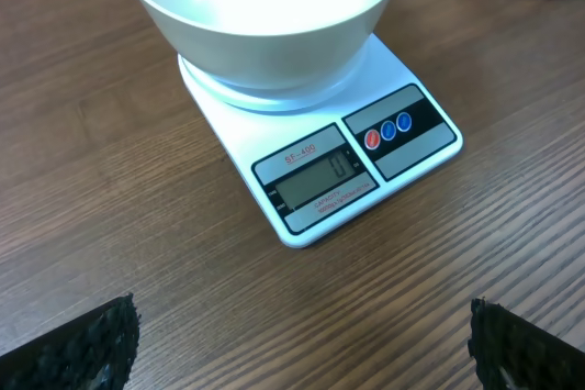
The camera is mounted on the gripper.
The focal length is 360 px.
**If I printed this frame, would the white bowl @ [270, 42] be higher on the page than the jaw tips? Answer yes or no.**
Yes.

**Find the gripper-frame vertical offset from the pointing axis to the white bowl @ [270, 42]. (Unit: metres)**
Up by 0.062 m.

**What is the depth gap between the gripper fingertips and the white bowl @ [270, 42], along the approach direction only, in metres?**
0.119 m.

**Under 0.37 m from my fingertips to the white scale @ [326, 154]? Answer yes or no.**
Yes.

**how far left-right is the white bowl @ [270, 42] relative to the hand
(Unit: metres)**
Left by 0.020 m.

